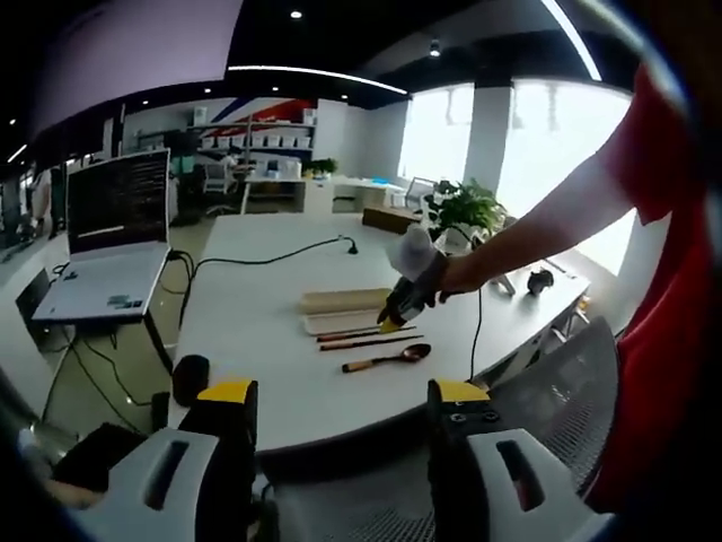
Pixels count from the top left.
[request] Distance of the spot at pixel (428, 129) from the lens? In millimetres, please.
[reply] 4114 mm.
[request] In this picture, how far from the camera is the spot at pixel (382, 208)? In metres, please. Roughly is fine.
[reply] 1.37 m.
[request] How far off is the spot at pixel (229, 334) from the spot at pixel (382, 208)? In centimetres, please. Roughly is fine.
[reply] 116 cm.
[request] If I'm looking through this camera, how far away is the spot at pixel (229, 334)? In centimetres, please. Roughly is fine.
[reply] 42 cm.
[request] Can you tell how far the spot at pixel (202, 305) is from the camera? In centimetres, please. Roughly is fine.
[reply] 48 cm.
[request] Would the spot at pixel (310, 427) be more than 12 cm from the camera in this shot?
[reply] Yes.
